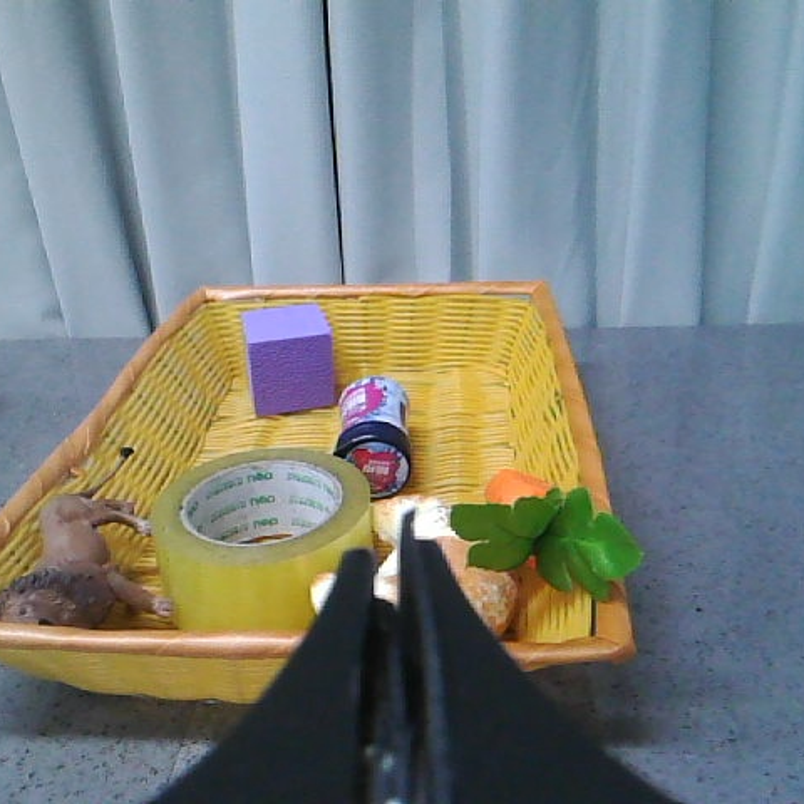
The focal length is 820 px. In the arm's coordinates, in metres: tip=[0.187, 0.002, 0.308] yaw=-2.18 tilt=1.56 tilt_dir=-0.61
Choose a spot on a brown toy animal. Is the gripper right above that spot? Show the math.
Brown toy animal: pixel (64, 570)
Where the gripper would land: below the image
Gap right in the image ≈ -0.159 m
Gap up in the image ≈ 0.222 m
Image right, in the arm's axes = (cos(yaw), sin(yaw)) = (cos(-2.18), sin(-2.18)) = (-0.572, -0.820)
Image up, in the arm's axes = (-sin(yaw), cos(yaw)) = (0.820, -0.572)
Move = gap right × image right + gap up × image up = -0.159 × (-0.572, -0.820) + 0.222 × (0.820, -0.572) = (0.273, 0.003) m
Goal = tip + move = (0.187, 0.002) + (0.273, 0.003) = (0.460, 0.005) m
Length of the move = √(0.273² + 0.003²) = 0.273 m
Lined up (within 0.02 m)? 0.273 ≥ 0.02, so no
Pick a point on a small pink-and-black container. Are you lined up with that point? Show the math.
Small pink-and-black container: pixel (377, 436)
Where the gripper would land: below the image
Gap right in the image ≈ -0.017 m
Gap up in the image ≈ 0.348 m
Image right, in the arm's axes = (cos(yaw), sin(yaw)) = (cos(-2.18), sin(-2.18)) = (-0.572, -0.820)
Image up, in the arm's axes = (-sin(yaw), cos(yaw)) = (0.820, -0.572)
Move = gap right × image right + gap up × image up = -0.017 × (-0.572, -0.820) + 0.348 × (0.820, -0.572) = (0.295, -0.185) m
Goal = tip + move = (0.187, 0.002) + (0.295, -0.185) = (0.482, -0.183) m
Length of the move = √(0.295² + (-0.185)²) = 0.348 m
Lined up (within 0.02 m)? 0.348 ≥ 0.02, so no
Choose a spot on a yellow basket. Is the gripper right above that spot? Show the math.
Yellow basket: pixel (570, 419)
Where the gripper would land: below the image
Gap right in the image ≈ 0.091 m
Gap up in the image ≈ 0.321 m
Image right, in the arm's axes = (cos(yaw), sin(yaw)) = (cos(-2.18), sin(-2.18)) = (-0.572, -0.820)
Image up, in the arm's axes = (-sin(yaw), cos(yaw)) = (0.820, -0.572)
Move = gap right × image right + gap up × image up = 0.091 × (-0.572, -0.820) + 0.321 × (0.820, -0.572) = (0.211, -0.258) m
Goal = tip + move = (0.187, 0.002) + (0.211, -0.258) = (0.398, -0.256) m
Length of the move = √(0.211² + (-0.258)²) = 0.333 m
Lined up (within 0.02 m)? 0.333 ≥ 0.02, so no
